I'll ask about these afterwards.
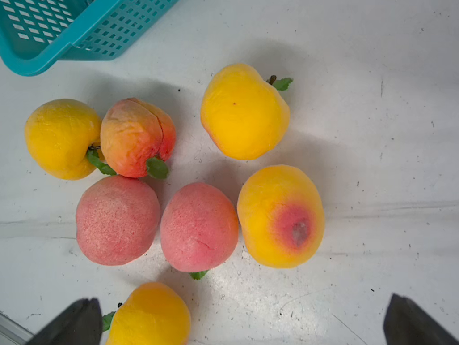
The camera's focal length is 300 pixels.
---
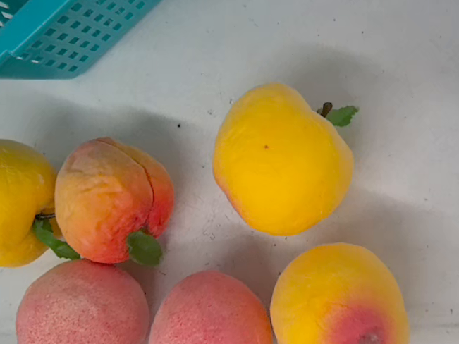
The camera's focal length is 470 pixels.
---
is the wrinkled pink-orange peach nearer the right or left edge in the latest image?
Left.
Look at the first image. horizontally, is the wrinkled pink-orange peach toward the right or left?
Left.
